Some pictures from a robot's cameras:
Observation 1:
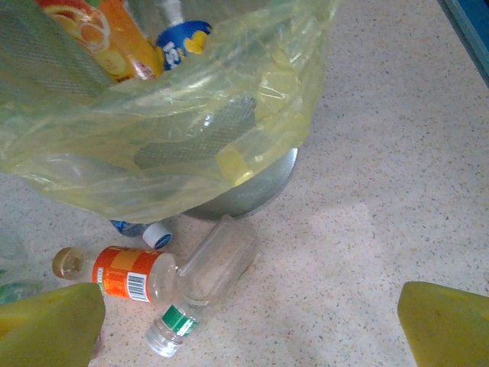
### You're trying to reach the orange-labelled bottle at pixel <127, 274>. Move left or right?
left

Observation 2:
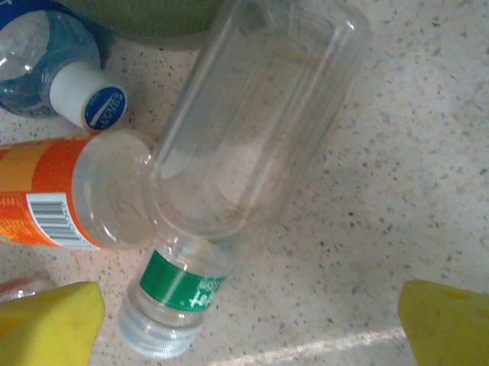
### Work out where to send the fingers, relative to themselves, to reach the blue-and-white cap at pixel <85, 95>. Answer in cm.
left 7.6, up 4.9, forward 7.4

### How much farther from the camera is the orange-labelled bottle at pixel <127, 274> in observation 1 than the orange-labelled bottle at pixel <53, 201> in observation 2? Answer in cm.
20.5

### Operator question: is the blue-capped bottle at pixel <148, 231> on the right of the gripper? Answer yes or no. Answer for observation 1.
no

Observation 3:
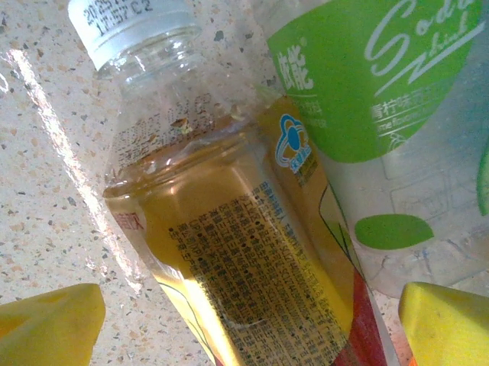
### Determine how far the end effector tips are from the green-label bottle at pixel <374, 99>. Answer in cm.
6.7

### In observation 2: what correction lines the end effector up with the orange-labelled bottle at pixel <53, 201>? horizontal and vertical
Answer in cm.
left 8.1, up 1.2

